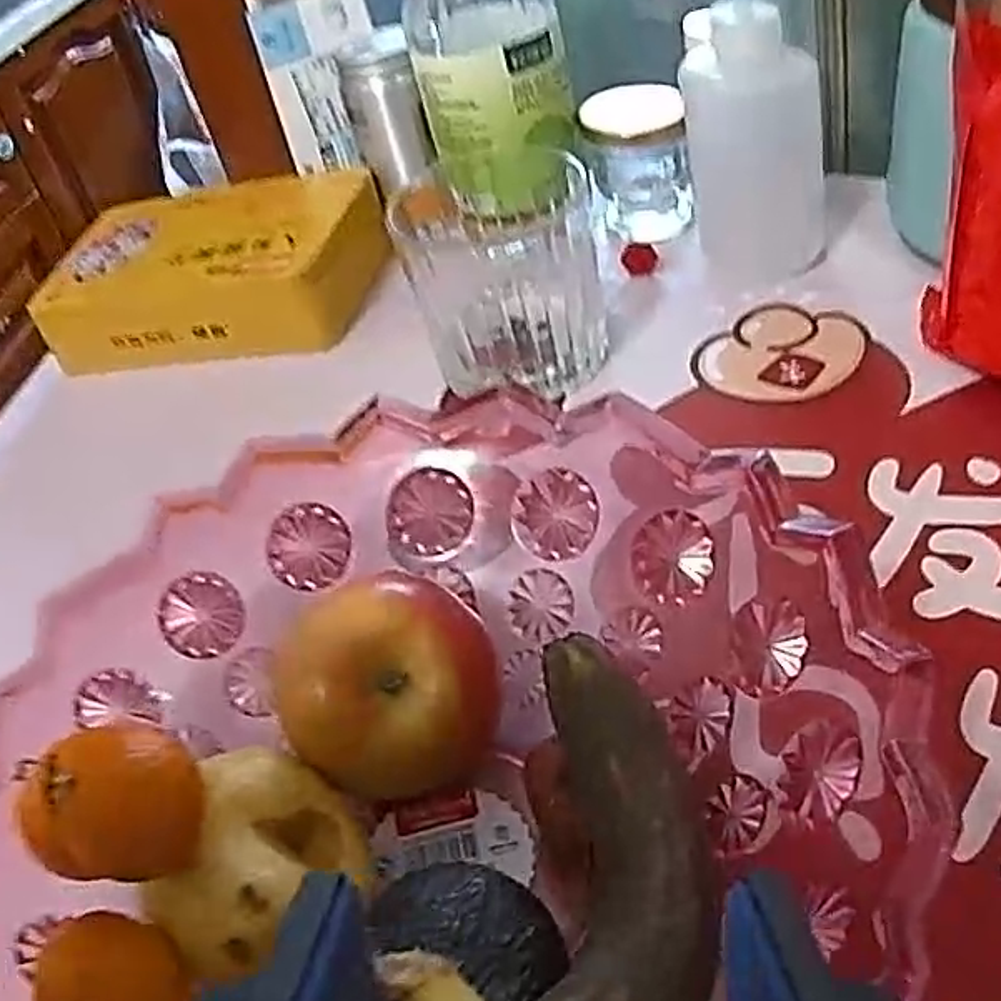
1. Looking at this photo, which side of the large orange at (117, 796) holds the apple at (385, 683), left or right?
Right
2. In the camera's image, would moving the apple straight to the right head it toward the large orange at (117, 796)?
No
